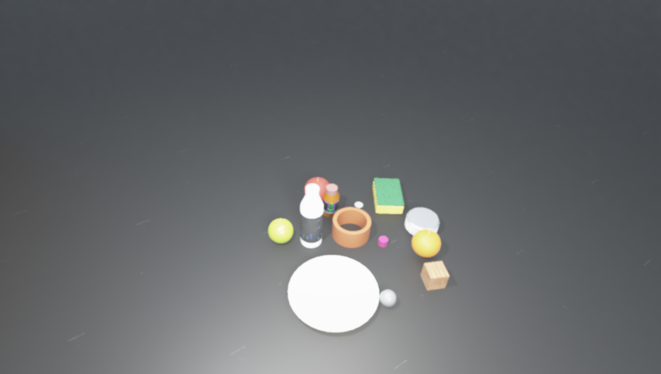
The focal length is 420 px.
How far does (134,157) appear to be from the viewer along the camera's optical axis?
4.154ft

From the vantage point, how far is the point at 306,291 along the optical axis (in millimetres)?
919

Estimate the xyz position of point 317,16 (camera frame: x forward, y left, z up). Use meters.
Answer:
(2.315, 0.072, 0.949)

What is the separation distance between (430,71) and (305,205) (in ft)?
3.819

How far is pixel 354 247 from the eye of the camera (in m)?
1.029

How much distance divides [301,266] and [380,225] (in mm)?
255

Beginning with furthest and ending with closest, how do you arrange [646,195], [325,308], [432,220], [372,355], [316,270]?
1. [646,195]
2. [432,220]
3. [316,270]
4. [325,308]
5. [372,355]

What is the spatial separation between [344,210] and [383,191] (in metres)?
0.151

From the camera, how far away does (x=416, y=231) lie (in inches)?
41.45

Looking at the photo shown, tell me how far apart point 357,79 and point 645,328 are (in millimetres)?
1272

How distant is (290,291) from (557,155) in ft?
3.366

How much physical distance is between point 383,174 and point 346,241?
0.323 metres

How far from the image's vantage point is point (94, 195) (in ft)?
3.705

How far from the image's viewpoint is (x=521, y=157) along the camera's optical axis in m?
1.362

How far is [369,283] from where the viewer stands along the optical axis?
0.932 m

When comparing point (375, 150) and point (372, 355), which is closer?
point (372, 355)

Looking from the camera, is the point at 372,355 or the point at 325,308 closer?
the point at 372,355

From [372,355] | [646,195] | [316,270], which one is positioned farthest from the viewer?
[646,195]

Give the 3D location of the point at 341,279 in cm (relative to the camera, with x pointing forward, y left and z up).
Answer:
(95.0, -2.6, -21.1)

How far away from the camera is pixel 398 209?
44.07 inches

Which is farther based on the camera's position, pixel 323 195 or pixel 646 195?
pixel 646 195

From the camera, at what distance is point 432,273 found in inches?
36.40

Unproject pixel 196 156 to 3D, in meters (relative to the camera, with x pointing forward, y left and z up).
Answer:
(1.284, 0.415, 0.095)
